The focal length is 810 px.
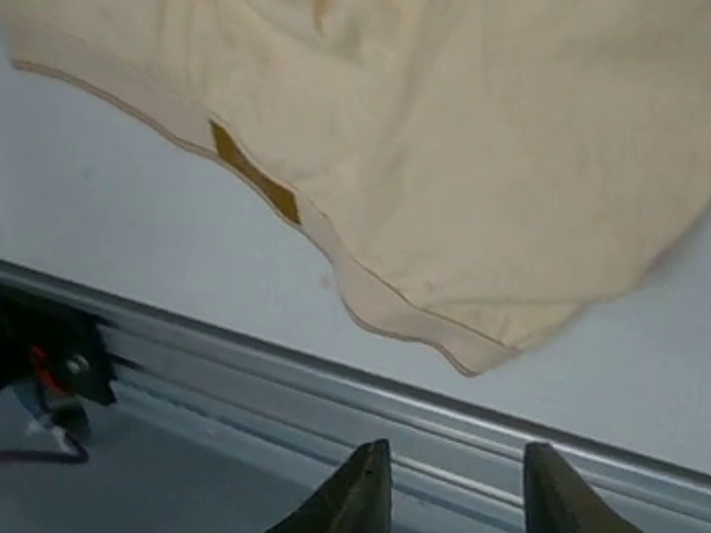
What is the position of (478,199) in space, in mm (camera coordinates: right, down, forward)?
(48, -26, 311)

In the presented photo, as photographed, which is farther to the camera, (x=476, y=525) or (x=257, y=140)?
(x=476, y=525)

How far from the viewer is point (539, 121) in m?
0.272

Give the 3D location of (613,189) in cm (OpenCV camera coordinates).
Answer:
(8.9, -2.7, 26.9)

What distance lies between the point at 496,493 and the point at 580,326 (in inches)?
5.42

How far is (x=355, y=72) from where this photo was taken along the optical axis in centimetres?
31.3

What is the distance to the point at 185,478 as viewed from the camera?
2.032 ft

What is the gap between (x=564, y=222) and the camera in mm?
291

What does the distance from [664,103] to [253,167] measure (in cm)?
20.8

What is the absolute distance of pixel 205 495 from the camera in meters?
0.616

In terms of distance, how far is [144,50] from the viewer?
1.270ft

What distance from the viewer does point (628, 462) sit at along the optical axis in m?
0.342

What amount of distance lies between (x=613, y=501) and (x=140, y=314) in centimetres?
32.5

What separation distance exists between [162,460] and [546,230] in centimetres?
41.8

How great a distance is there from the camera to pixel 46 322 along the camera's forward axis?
570 mm

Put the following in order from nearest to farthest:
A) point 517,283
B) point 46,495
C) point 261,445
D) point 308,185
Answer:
point 517,283 → point 308,185 → point 261,445 → point 46,495

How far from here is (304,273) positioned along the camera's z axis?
0.416m

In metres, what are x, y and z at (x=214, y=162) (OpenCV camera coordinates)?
(-0.068, -0.051, 0.407)

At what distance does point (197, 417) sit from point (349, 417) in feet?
0.494

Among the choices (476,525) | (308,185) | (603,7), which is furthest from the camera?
(476,525)

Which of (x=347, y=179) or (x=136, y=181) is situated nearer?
(x=347, y=179)

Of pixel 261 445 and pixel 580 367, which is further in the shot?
pixel 261 445

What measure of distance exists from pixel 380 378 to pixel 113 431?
0.301 meters
